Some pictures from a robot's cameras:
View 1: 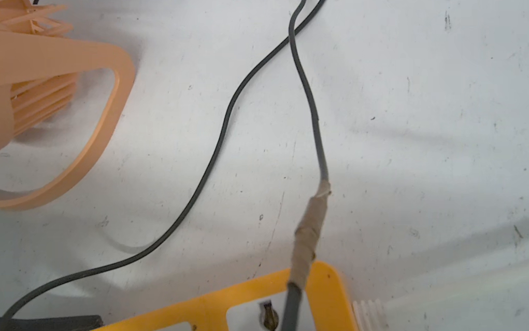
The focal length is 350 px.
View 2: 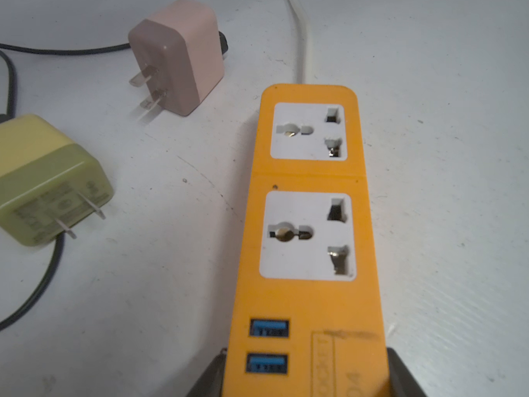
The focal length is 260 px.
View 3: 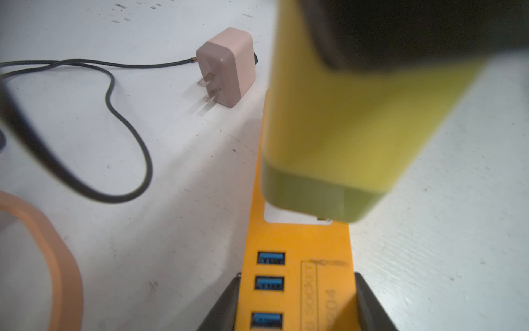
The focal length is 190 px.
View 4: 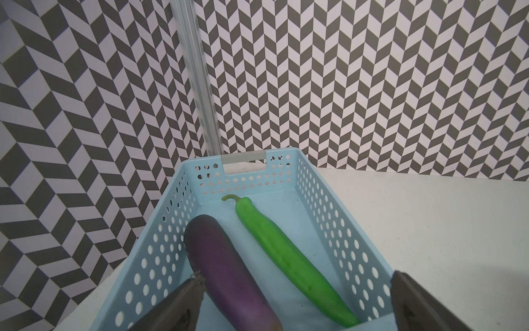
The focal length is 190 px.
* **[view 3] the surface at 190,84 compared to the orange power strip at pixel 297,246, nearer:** The orange power strip at pixel 297,246
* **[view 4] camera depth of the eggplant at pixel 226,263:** 7.9 in
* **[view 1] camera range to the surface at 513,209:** 6.5 in
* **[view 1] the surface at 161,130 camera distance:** 8.0 in
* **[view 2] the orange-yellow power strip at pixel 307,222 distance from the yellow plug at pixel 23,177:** 4.6 in
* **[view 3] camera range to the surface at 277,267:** 3.3 in
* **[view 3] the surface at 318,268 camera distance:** 3.2 in
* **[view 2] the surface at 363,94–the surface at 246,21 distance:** 4.4 in
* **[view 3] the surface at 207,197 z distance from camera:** 5.5 in
